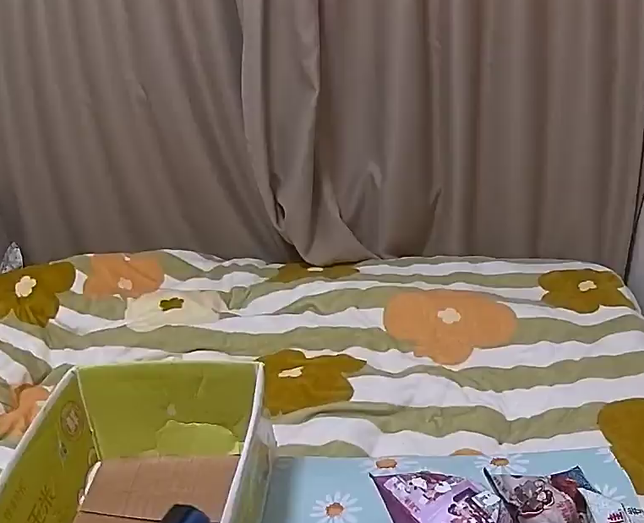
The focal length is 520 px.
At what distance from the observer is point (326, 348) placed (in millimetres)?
1055

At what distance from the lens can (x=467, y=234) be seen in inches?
59.89

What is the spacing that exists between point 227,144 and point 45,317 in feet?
2.244

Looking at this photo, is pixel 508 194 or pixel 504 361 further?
pixel 508 194

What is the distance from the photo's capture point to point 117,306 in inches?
50.23

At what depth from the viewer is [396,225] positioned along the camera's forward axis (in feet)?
4.862

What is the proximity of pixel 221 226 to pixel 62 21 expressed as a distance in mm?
884

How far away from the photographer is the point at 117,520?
0.490 metres

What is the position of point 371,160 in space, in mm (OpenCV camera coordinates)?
(130, -286, 1444)

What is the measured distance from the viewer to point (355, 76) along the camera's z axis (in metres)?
1.377

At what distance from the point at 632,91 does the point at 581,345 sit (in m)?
0.822

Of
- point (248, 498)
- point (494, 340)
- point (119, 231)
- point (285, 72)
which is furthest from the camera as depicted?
point (119, 231)

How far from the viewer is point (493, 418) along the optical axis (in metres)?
0.814

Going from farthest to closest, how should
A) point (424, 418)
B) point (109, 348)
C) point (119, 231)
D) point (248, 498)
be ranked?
point (119, 231) → point (109, 348) → point (424, 418) → point (248, 498)

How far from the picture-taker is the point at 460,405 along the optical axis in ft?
2.804

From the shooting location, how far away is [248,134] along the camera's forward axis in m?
1.392

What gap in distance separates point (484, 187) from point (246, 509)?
4.267 ft

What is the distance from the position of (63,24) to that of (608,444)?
1.811 m

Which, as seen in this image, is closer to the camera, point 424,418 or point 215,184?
point 424,418

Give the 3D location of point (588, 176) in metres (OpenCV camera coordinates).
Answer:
(0.764, -0.280, 1.379)

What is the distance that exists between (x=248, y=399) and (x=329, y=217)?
2.980 ft

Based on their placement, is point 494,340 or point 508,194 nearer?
point 494,340

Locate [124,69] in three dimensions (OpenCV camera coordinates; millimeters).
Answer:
(-610, -591, 1419)
